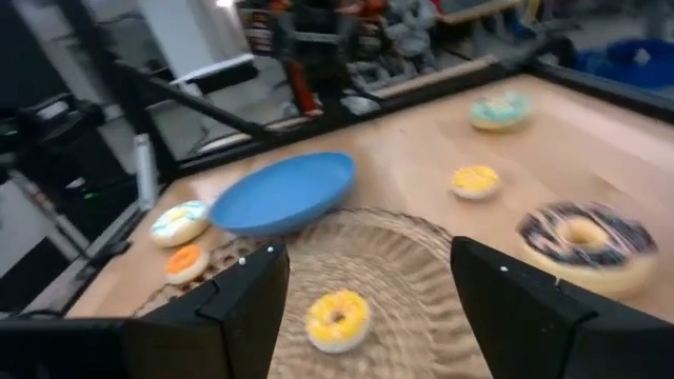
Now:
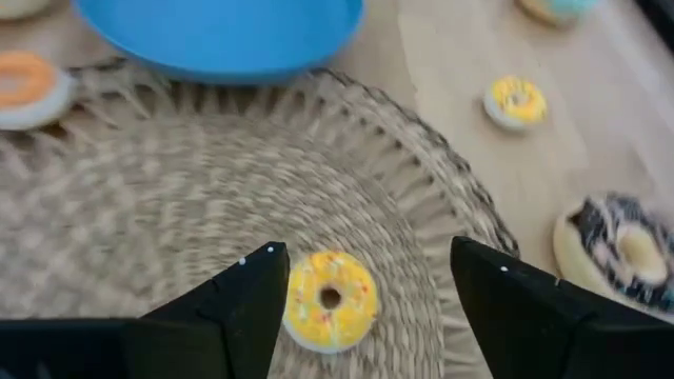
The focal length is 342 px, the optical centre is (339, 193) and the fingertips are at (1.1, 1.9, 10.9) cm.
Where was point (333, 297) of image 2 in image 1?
[341, 318]
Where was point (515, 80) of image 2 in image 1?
[469, 168]
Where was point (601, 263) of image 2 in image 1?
[543, 249]
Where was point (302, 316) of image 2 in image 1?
[315, 325]
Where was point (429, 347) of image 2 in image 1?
[419, 344]
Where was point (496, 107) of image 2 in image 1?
[459, 188]
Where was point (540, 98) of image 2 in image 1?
[490, 171]
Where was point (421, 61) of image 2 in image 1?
[409, 185]
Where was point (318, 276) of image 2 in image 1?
[328, 306]
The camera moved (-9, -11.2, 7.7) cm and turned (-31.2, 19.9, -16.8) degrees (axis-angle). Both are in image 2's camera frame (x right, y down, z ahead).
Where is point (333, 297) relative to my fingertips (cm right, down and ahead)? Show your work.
Same point in image 1: (341, 318)
Lens distortion: small
Without the rotation = (341, 318) rotated by (31.2, -19.9, 16.8) degrees = (209, 105)
Parallax in y = 105 - 297 = -192 px
Pixels from centre = 105 - 193 = -88 px
Depth = (focal length * move down - pixels from centre * move ahead) / parallax = (342 * (-11.2) - (-88) * 7.7) / (-192) = (-3830.4 - (-677.6)) / (-192) = -3152.8 / (-192) = 16.4 cm
Right of the camera = (x - centre x) * depth / focal length = (333 - 339) * 16.4 / 342 = -0.3 cm
Down from the camera = (y - centre y) * depth / focal length = (297 - 193) * 16.4 / 342 = 5.0 cm
From the fingertips = (right, down, depth) - fingertips = (-0.3, 5.0, 16.4) - (1.1, 1.9, 10.9) = (-1.4, 3.1, 5.5) cm
Would closing now pinch that exact spot? no
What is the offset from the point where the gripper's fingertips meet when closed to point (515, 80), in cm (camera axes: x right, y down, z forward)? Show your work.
Same point in image 1: (469, 168)
Lens distortion: small
Without the rotation = (469, 168) rotated by (31.2, -19.9, 16.8) degrees = (386, -9)
Parallax in x = 386 - 515 = -129 px
Pixels from centre = 386 - 339 = 47 px
Depth = (focal length * move right - pixels from centre * move ahead) / parallax = (342 * (-9) - 47 * 7.7) / (-129) = (-3078 - 361.9) / (-129) = -3439.9 / (-129) = 26.7 cm
Right of the camera ~ 13.9 cm
Down from the camera ~ -8.9 cm
From the fingertips = (right, down, depth) - fingertips = (13.9, -8.9, 26.7) - (1.1, 1.9, 10.9) = (12.8, -10.8, 15.8) cm
Would closing now pinch that exact spot? no
